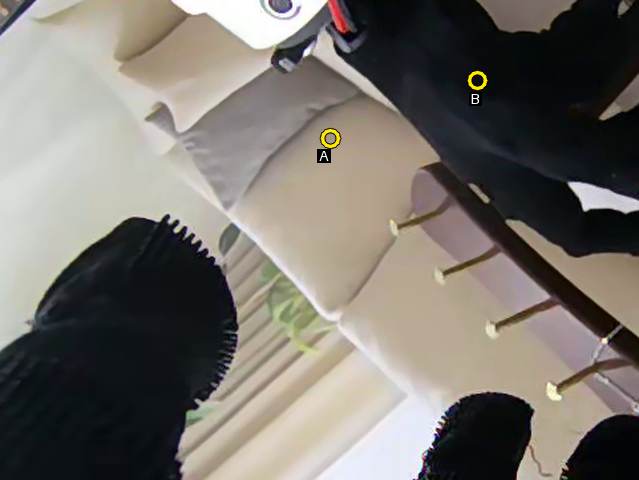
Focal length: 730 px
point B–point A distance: 40.9 centimeters
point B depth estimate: 25.9 centimeters
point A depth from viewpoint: 66.5 centimeters
